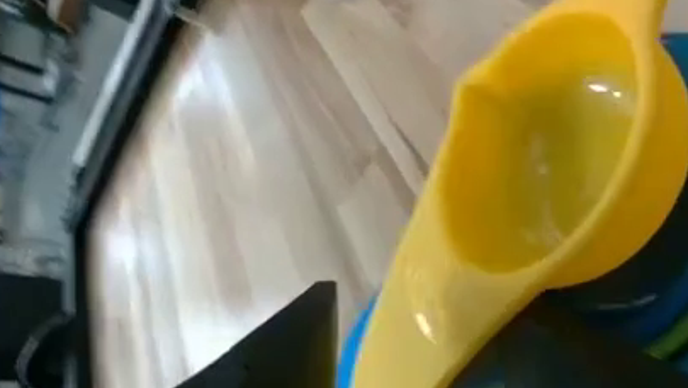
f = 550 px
Question: Is the yellow bowl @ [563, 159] within 2.7 centimeters of the gripper's line of approach?
Answer: No

Question: What's the approach-axis offset to the yellow bowl from the fingertips in centimeters?
Answer: 1.1

